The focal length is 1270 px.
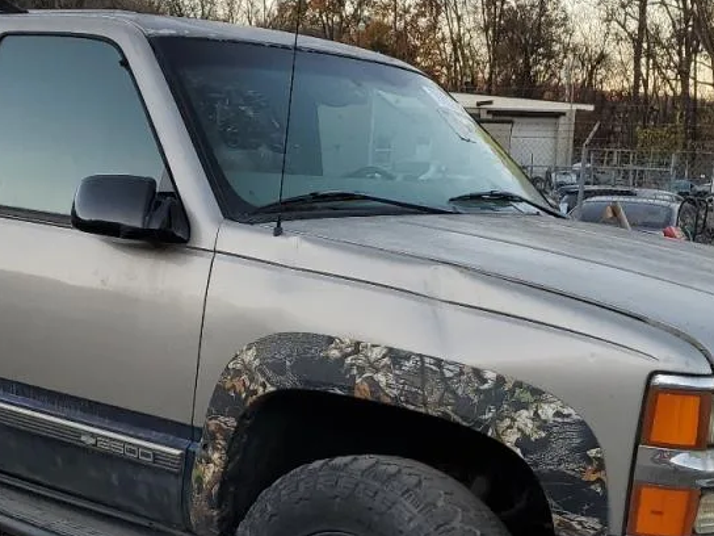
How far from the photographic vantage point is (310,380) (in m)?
3.10

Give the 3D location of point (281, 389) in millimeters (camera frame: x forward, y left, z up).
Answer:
(3158, 189, -303)

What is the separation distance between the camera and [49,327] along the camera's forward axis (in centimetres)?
366

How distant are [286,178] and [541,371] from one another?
1158mm

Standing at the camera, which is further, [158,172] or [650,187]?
[650,187]

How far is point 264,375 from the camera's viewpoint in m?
3.18

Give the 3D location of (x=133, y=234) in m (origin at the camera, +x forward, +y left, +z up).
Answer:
(3.36, 0.59, 0.09)

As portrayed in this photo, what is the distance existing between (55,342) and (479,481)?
128 cm

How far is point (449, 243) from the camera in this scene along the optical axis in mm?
3324

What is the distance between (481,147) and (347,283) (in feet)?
5.26

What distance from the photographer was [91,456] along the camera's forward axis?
362 cm

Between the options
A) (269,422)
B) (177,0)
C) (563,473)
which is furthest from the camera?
(177,0)

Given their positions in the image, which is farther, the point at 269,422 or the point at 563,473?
the point at 269,422

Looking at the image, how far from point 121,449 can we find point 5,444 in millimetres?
540

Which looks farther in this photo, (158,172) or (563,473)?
(158,172)

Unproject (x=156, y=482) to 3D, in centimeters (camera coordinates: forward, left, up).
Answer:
(346, 56, -59)

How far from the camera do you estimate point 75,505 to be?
3751 mm

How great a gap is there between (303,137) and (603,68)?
53696mm

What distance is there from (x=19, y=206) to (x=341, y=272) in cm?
123

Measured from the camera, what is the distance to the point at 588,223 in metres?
4.25

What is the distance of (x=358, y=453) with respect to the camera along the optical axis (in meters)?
3.36

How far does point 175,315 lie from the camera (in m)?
3.39

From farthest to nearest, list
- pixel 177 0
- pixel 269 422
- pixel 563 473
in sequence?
pixel 177 0
pixel 269 422
pixel 563 473
